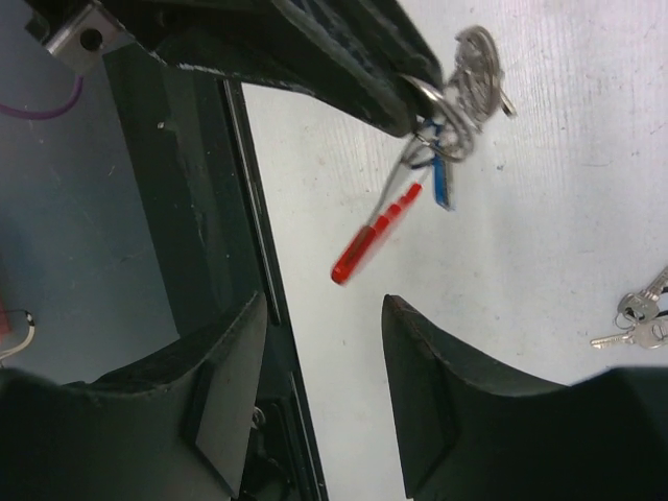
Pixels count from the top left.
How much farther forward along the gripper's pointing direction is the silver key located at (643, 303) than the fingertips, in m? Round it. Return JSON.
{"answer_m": 0.09}
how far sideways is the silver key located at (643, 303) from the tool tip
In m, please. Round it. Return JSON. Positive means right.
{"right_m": 0.25}
